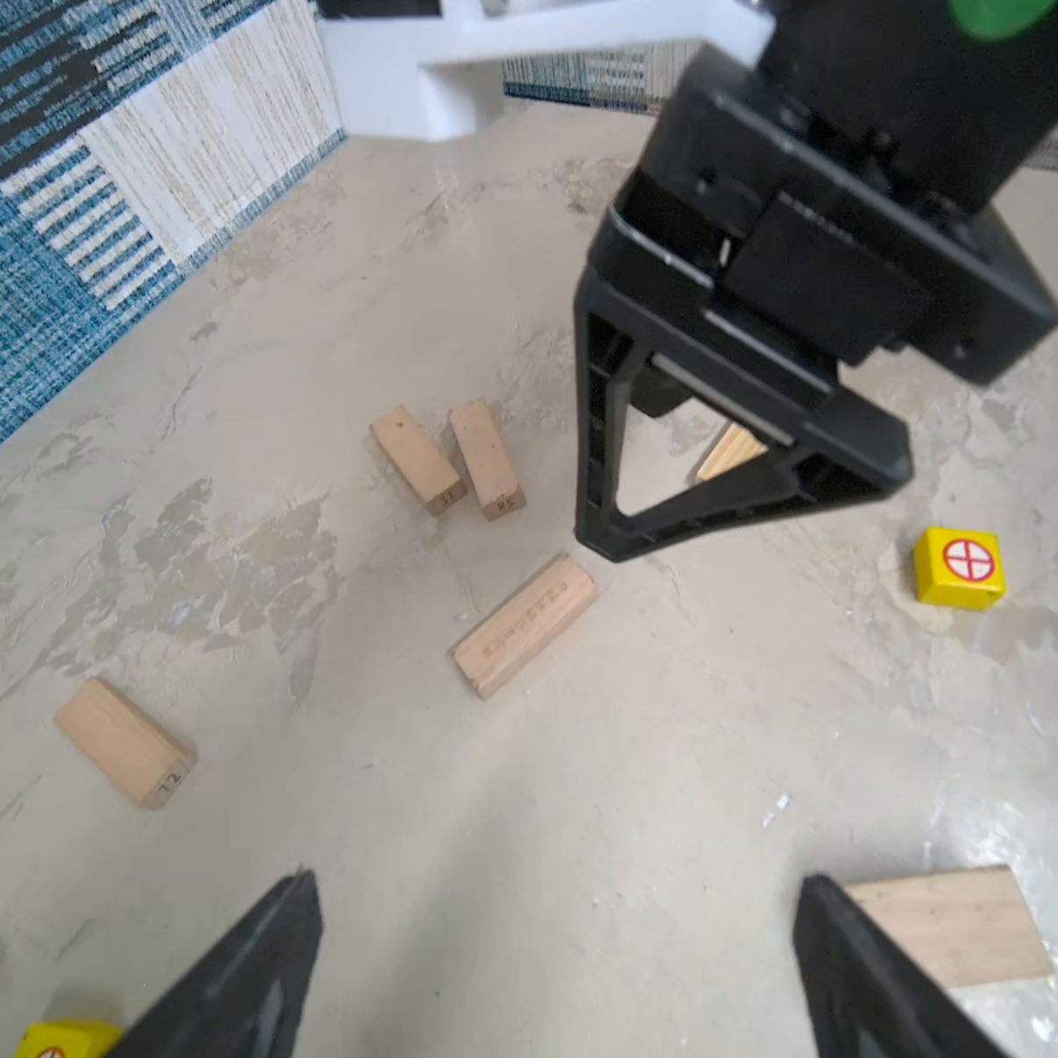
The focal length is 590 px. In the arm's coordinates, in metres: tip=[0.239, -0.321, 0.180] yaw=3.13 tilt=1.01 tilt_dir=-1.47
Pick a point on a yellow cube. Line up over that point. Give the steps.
Yellow cube: pixel (957, 560)
Spot straight below the gripper: (625, 869)
Offset right in the image ≈ 0.159 m
Offset up in the image ≈ 0.113 m
Image right, in the arm's axes = (cos(yaw), sin(yaw)) = (cos(3.13), sin(3.13)) = (-1.000, 0.012)
Image up, in the arm's axes = (-sin(yaw), cos(yaw)) = (-0.012, -1.000)
Move = offset right × image right + offset up × image up = 0.159 × (-1.000, 0.012) + 0.113 × (-0.012, -1.000) = (-0.160, -0.111) m
Goal = tip + move = (0.239, -0.321) + (-0.160, -0.111) = (0.079, -0.432) m
Length of the move = √((-0.160)² + (-0.111)²) = 0.195 m
Lined up to begin with (within 0.02 m)? 0.195 ≥ 0.02, so no
